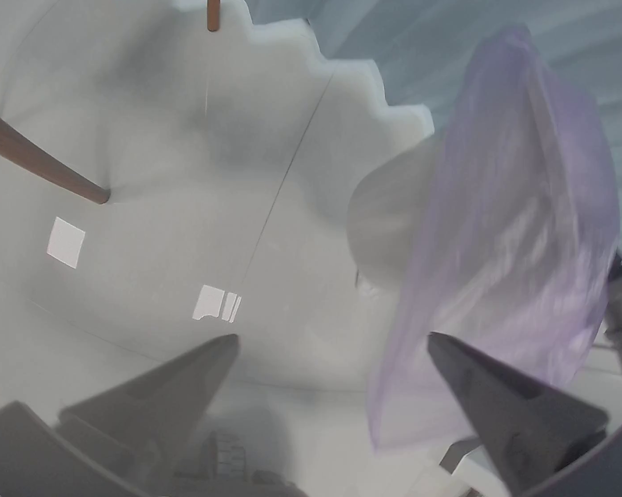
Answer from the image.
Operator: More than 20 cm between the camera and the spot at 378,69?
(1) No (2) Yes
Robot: 2
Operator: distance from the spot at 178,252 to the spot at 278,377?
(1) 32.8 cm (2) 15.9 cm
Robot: 1
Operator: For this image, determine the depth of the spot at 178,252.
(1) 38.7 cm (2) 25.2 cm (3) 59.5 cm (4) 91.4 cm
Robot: 1
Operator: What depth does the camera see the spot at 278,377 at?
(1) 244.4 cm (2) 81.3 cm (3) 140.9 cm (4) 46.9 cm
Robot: 4
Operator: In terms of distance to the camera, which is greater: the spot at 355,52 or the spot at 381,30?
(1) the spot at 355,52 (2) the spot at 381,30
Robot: 1
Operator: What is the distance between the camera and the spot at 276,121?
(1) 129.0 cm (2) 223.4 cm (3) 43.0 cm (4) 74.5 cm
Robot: 3
